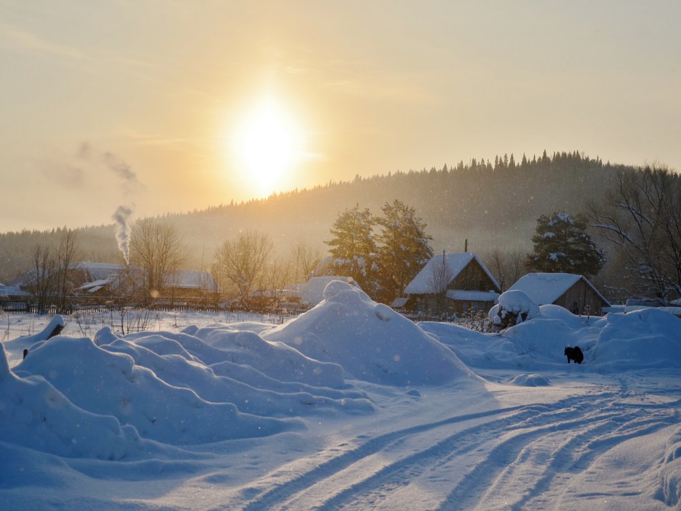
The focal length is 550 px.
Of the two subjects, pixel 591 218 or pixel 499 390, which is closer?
pixel 499 390

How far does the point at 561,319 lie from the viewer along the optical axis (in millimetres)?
21162

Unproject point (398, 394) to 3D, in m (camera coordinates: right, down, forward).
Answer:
(1.06, 2.52, 9.90)

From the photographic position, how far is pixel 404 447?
645cm

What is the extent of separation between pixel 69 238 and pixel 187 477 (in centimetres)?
2950

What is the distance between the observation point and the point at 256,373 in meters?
8.63

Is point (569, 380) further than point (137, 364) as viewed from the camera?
Yes

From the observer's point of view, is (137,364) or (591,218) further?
(591,218)

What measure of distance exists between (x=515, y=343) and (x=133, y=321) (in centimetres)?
1501

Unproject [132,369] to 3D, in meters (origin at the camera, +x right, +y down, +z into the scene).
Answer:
(-2.49, 1.36, 6.59)

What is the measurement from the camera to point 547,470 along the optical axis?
570 centimetres

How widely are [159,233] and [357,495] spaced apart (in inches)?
1944

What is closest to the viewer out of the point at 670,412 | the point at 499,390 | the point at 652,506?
the point at 652,506

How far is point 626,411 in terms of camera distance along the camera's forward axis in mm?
9090

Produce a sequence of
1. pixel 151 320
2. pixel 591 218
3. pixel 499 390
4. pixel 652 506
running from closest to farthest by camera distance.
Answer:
pixel 652 506 < pixel 499 390 < pixel 151 320 < pixel 591 218

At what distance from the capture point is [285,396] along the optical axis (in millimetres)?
8189

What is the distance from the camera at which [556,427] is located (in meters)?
7.73

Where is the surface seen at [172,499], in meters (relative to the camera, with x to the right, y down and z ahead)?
(-1.40, 2.03, 4.58)

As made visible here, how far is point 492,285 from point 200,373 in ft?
144

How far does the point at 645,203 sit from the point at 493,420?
1615 inches

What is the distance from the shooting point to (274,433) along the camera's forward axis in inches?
269

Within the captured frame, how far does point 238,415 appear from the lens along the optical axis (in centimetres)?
690

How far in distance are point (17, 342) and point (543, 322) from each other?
1658cm
